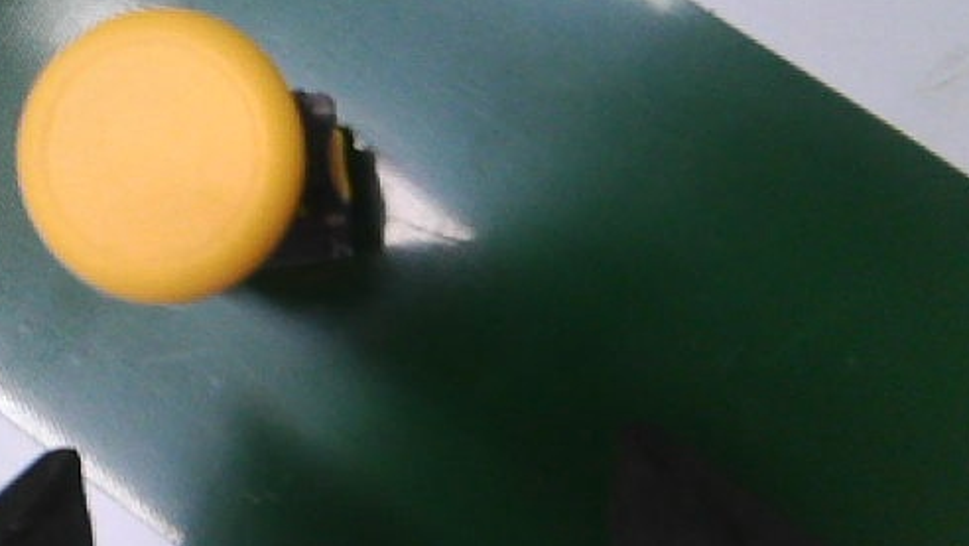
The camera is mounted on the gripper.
In this picture, the yellow cap near column 162, row 138 is left of the gripper or right? Answer: Left
Should the arm shift up or down, in the image from its camera, to be aimed at the yellow cap near column 162, row 138? Answer: Up
Distance the end effector must still advance to come level with the yellow cap near column 162, row 138? Answer in centimeters. Answer: Around 2.1 cm
